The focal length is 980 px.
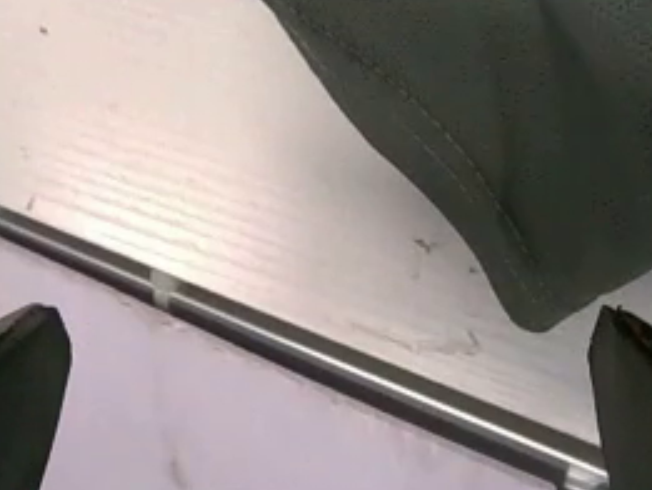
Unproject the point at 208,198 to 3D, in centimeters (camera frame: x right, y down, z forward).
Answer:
(-3.0, -1.2, 25.0)

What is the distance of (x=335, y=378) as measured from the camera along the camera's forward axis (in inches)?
10.39

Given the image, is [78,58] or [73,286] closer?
[78,58]

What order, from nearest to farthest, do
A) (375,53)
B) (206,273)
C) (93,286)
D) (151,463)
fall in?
(375,53) < (206,273) < (93,286) < (151,463)

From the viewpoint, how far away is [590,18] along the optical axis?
15.7 cm

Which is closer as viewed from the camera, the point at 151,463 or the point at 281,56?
the point at 281,56

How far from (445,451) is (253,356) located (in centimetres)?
5.9

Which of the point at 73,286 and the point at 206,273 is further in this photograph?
the point at 73,286

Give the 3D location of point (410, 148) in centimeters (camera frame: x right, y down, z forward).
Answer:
(1.8, -2.0, 20.4)

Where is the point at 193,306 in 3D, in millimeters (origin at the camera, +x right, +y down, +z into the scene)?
(-37, 17, 278)

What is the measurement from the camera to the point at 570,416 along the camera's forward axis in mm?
232

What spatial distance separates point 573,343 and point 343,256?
0.191 feet

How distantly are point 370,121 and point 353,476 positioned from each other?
12.3cm

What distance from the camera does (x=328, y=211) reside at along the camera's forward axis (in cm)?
23.2

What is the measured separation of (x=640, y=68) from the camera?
6.08 inches

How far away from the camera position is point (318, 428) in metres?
0.28

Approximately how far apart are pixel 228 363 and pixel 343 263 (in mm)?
61

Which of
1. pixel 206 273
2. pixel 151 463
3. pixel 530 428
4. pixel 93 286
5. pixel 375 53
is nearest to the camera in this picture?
pixel 375 53

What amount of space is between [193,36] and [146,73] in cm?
2.0

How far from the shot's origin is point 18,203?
29.3cm

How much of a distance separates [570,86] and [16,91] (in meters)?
0.16

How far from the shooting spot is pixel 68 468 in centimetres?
37.5

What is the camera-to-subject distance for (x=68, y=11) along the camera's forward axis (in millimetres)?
235
